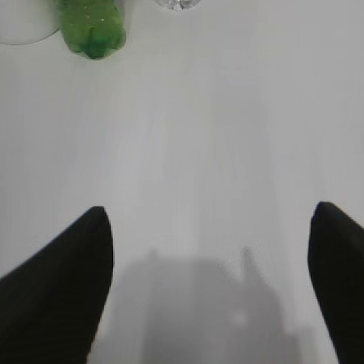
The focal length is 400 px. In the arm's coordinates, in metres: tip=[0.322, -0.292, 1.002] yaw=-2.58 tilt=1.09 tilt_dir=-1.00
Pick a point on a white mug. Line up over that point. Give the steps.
White mug: at (2, 7)
Spot straight below the gripper: (217, 356)
Offset right in the image ≈ -0.190 m
Offset up in the image ≈ 0.285 m
Image right, in the arm's axes = (cos(yaw), sin(yaw)) = (cos(-2.58), sin(-2.58)) = (-0.846, -0.533)
Image up, in the arm's axes = (-sin(yaw), cos(yaw)) = (0.533, -0.846)
Move = offset right · image right + offset up · image up = -0.190 · (-0.846, -0.533) + 0.285 · (0.533, -0.846) = (0.313, -0.140) m
Target = tip + move = (0.322, -0.292) + (0.313, -0.140) = (0.635, -0.432) m
Distance to move = √(0.313² + (-0.140)²) = 0.343 m
Lined up already (within 0.02 m)? 0.343 ≥ 0.02, so no
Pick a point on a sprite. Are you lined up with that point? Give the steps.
Sprite: at (89, 11)
Spot straight below the gripper: (217, 356)
Offset right in the image ≈ -0.110 m
Offset up in the image ≈ 0.275 m
Image right, in the arm's axes = (cos(yaw), sin(yaw)) = (cos(-2.58), sin(-2.58)) = (-0.846, -0.533)
Image up, in the arm's axes = (-sin(yaw), cos(yaw)) = (0.533, -0.846)
Move = offset right · image right + offset up · image up = -0.110 · (-0.846, -0.533) + 0.275 · (0.533, -0.846) = (0.240, -0.174) m
Target = tip + move = (0.322, -0.292) + (0.240, -0.174) = (0.562, -0.466) m
Distance to move = √(0.240² + (-0.174)²) = 0.296 m
Lined up (within 0.02 m)? 0.296 ≥ 0.02, so no
